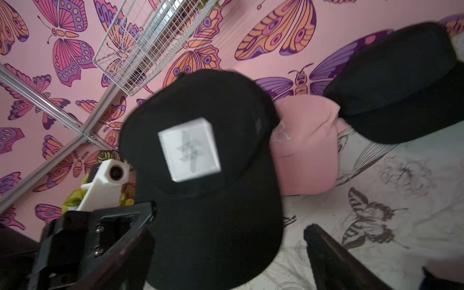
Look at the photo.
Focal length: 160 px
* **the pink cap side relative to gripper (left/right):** right
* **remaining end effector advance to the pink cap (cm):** 21.1
